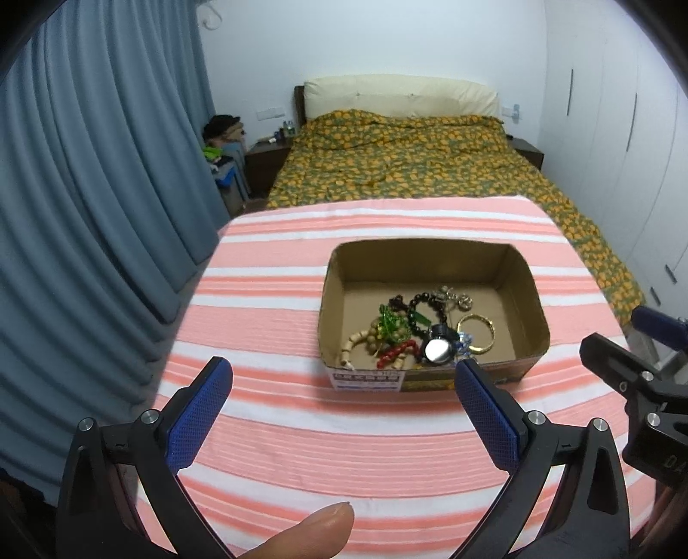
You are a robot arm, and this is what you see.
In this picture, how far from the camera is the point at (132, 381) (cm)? Roughly 105.0 cm.
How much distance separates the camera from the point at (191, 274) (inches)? Roughly 64.6 in.
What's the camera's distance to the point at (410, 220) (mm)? 574 mm from the camera.
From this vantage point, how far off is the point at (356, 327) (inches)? 15.7 in from the camera.
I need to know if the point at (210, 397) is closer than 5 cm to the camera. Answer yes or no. No
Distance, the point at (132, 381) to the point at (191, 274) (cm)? About 85.1 cm.
